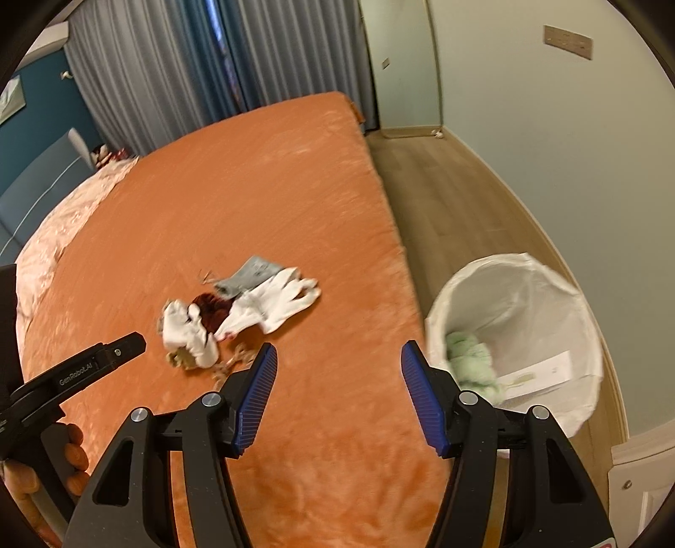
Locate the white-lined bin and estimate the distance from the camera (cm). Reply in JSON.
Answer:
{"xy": [519, 295], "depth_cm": 33.1}

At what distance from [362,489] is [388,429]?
0.233ft

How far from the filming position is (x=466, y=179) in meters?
1.294

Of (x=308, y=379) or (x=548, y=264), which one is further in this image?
(x=548, y=264)

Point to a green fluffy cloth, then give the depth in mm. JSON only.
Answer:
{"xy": [468, 358], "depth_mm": 353}

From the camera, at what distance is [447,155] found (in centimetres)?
148.2

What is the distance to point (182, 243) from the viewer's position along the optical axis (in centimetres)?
50.1

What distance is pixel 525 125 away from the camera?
79.3 cm

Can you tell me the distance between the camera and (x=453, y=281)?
294 mm

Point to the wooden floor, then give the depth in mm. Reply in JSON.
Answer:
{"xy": [443, 198], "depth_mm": 1208}

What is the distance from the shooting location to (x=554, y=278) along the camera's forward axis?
0.907ft

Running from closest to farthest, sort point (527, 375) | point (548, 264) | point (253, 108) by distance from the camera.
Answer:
point (527, 375) < point (548, 264) < point (253, 108)

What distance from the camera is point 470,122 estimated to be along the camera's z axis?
126.0 centimetres

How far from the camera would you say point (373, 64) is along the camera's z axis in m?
1.345

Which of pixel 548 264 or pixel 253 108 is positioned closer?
pixel 548 264

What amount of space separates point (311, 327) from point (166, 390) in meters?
0.239

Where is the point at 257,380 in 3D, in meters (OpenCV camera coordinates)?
(-0.033, 0.039, 0.096)

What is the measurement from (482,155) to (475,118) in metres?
0.244

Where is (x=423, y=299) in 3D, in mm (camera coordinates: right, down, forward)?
(297, 55, 888)

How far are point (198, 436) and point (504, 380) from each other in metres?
0.445
